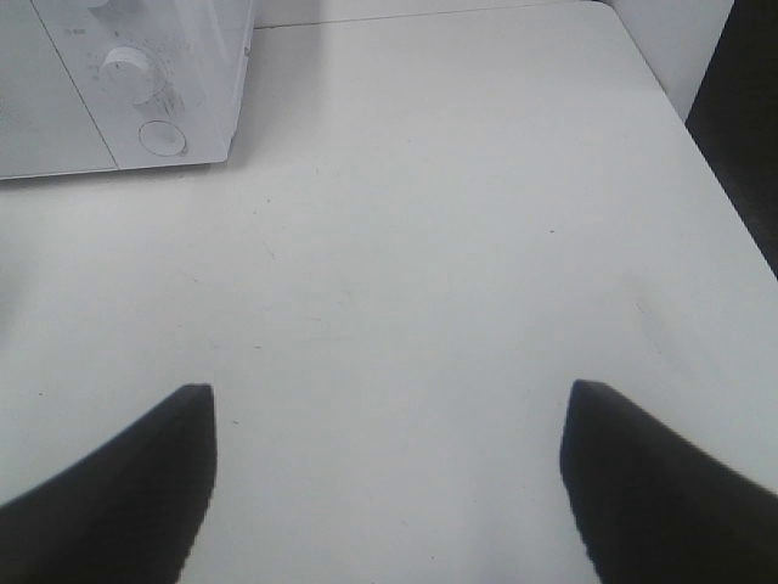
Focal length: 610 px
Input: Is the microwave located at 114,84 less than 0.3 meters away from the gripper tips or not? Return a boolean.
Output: False
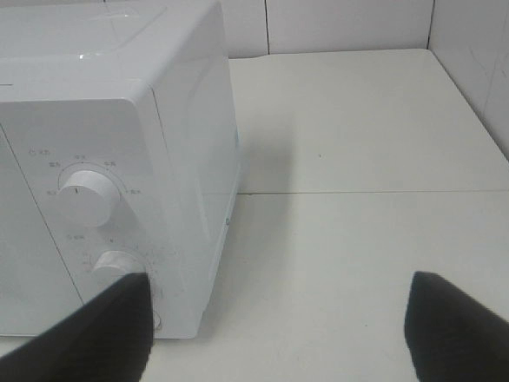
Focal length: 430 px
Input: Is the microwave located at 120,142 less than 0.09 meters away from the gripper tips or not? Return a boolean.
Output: False
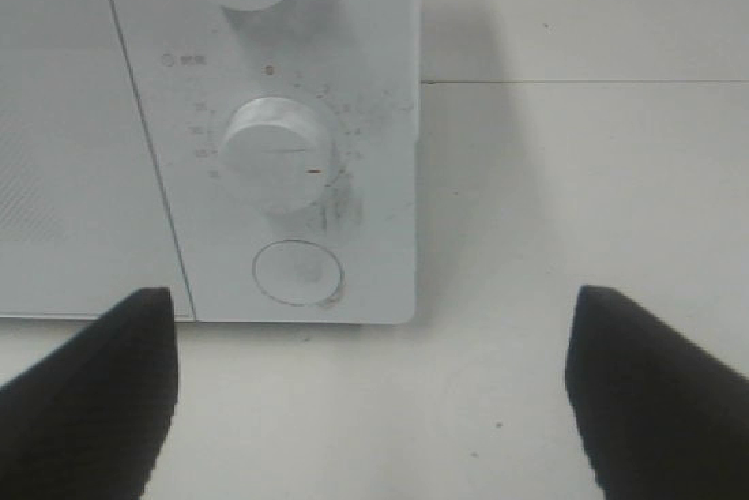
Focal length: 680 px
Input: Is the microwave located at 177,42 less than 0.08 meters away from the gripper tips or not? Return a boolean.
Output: False
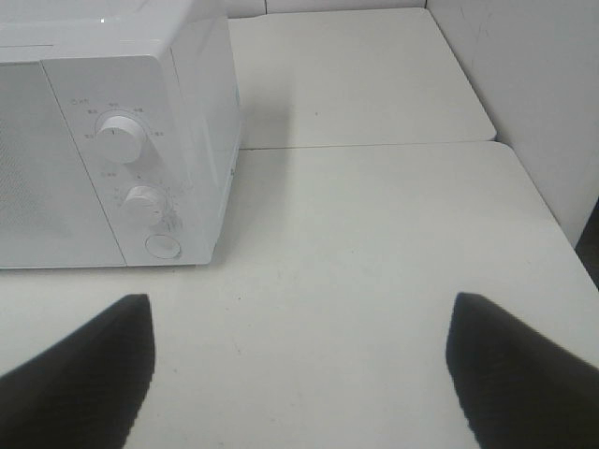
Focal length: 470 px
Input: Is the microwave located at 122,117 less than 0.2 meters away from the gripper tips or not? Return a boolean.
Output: False
